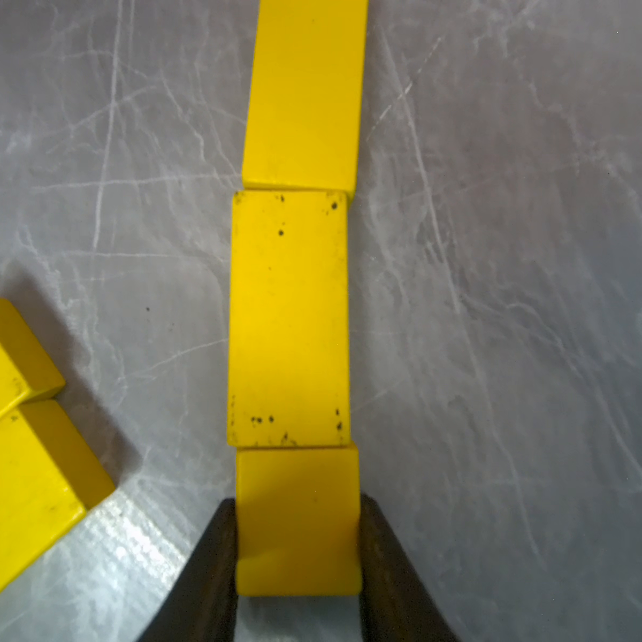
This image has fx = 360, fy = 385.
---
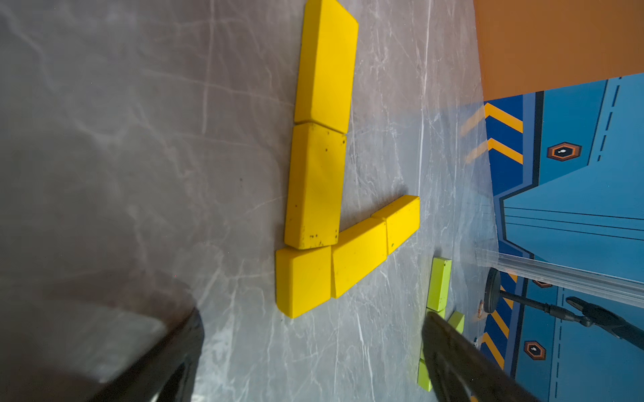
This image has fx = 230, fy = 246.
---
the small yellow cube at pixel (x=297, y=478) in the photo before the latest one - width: 29 millimeters.
